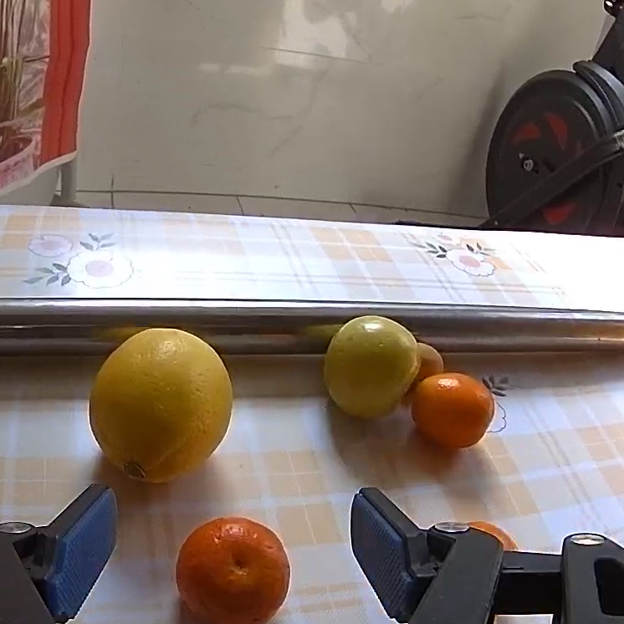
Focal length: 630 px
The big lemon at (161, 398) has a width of 2 inches.
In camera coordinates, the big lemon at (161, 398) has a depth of 9 inches.
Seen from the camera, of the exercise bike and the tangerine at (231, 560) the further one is the exercise bike.
